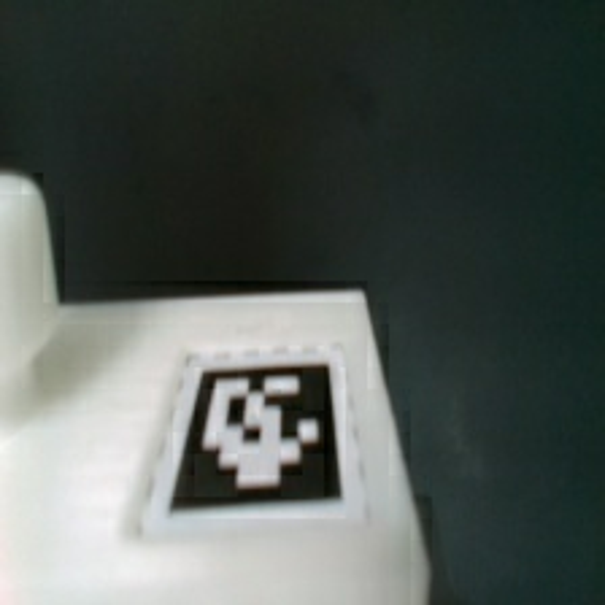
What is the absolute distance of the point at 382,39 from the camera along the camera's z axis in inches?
4.65

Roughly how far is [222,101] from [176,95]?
0.041ft

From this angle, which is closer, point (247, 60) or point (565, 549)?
point (247, 60)

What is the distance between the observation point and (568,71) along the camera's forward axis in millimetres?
123

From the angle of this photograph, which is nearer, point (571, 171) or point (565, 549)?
point (571, 171)

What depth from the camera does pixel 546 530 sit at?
0.156m

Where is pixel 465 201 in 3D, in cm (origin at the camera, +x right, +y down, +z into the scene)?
(4.8, -1.6, 12.9)

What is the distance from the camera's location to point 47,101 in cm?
11.6

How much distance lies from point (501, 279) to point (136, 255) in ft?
0.368

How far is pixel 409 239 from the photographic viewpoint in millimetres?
131

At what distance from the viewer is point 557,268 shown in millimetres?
136

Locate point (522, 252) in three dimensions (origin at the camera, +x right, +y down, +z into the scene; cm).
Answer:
(6.7, -0.8, 13.4)

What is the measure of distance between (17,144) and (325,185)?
86 mm

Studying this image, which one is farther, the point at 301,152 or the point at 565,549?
the point at 565,549

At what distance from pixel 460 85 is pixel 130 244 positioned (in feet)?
0.324

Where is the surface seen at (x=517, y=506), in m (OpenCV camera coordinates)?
(0.075, 0.042, 0.154)

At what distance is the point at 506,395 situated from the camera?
0.472ft

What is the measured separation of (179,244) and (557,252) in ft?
0.383

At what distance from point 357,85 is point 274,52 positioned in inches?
0.94

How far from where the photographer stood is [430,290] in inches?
5.30

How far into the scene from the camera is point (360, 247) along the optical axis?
0.130m
